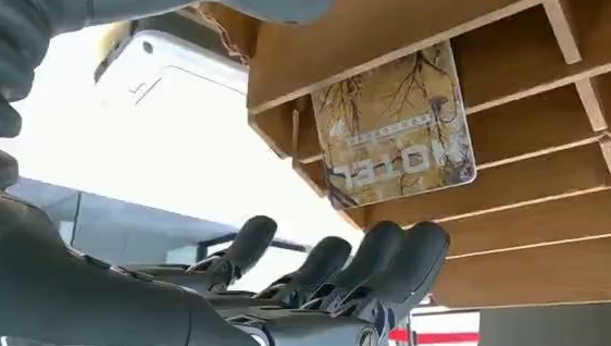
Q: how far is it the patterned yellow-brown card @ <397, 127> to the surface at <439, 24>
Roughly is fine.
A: 0.04 meters.
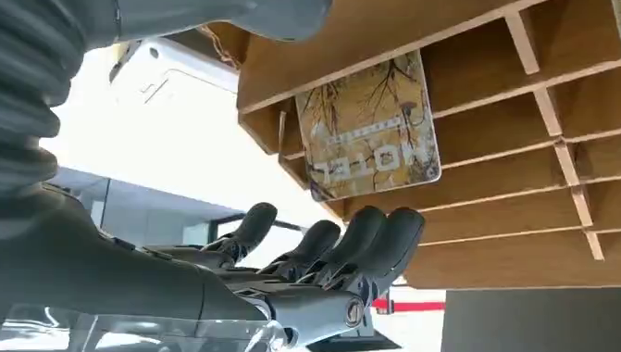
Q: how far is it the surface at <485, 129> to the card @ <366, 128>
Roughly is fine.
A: 0.04 meters.
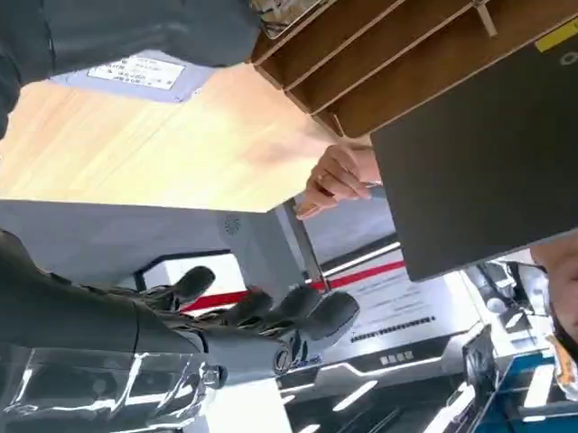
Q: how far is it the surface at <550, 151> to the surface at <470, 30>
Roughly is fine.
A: 0.11 meters.
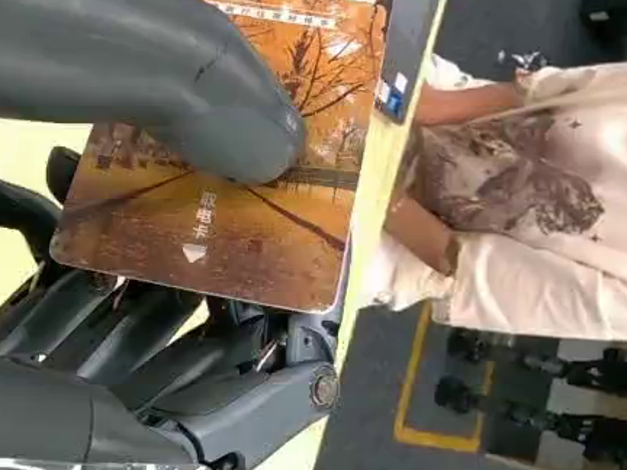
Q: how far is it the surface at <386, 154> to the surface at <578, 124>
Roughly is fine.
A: 0.36 meters.
